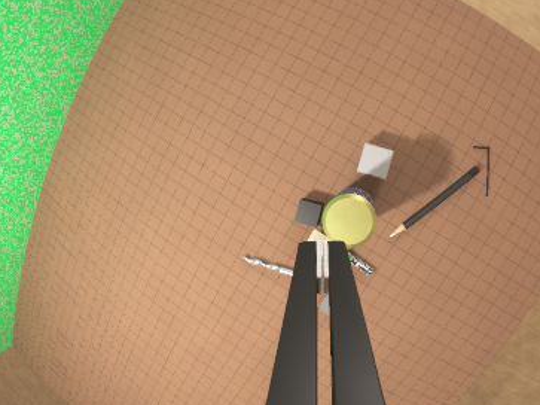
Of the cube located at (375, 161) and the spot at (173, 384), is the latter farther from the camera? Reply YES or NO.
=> YES
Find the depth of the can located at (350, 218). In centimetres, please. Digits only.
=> 32.9
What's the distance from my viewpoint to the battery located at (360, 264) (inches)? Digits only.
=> 17.8
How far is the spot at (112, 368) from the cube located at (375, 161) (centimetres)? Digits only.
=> 61.7
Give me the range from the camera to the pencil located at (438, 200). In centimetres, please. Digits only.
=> 41.8
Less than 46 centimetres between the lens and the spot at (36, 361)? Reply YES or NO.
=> NO
